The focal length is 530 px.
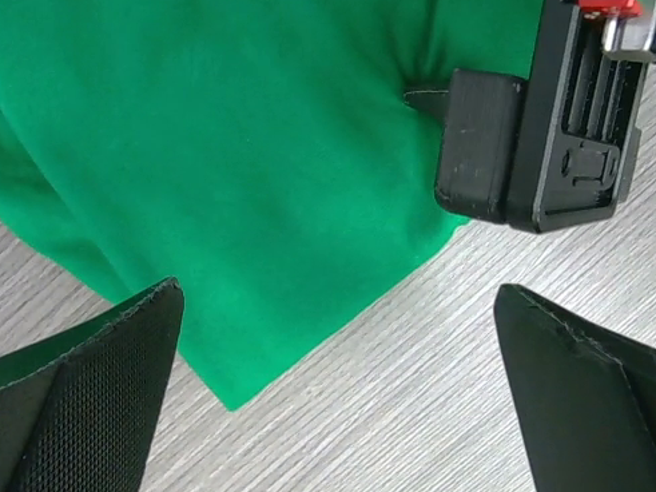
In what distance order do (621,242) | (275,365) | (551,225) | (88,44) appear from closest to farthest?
(551,225) < (88,44) < (275,365) < (621,242)

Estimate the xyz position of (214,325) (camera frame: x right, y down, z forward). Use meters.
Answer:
(-0.039, 0.027, 0.185)

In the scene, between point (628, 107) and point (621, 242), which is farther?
point (621, 242)

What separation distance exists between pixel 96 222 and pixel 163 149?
0.108 feet

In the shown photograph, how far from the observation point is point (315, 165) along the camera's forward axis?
173 mm

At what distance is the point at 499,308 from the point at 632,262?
0.387ft

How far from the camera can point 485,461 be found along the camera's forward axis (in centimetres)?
24.2

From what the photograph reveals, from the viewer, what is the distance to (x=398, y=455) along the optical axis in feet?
0.777

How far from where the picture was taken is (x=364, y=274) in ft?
0.604

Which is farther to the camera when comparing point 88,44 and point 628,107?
point 88,44

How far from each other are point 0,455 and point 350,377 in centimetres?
16.4

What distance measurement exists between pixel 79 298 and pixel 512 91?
184mm

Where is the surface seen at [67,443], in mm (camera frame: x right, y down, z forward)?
(-43, 33, 90)

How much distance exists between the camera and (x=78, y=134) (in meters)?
0.165

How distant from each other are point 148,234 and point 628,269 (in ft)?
0.657

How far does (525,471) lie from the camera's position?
0.807 ft

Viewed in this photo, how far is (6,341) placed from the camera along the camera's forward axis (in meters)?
0.209

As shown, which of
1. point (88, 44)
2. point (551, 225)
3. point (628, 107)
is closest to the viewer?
point (551, 225)

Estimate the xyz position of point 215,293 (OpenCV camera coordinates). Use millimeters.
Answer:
(-38, 16, 182)

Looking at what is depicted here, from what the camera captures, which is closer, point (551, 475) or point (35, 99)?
point (551, 475)

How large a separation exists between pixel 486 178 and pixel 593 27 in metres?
0.031

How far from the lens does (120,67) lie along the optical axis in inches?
6.34

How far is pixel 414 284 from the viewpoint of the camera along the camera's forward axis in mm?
219
